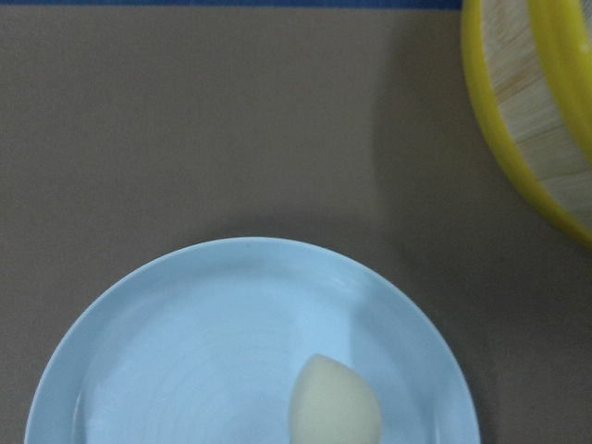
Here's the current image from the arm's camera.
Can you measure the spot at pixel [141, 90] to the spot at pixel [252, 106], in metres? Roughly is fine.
0.05 metres
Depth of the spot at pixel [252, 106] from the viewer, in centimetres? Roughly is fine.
20 centimetres
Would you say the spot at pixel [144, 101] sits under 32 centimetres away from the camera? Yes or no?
Yes
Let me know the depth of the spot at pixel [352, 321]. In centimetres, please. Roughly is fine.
19 centimetres
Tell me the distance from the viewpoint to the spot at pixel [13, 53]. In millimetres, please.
198 millimetres
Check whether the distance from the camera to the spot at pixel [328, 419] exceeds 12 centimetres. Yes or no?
Yes
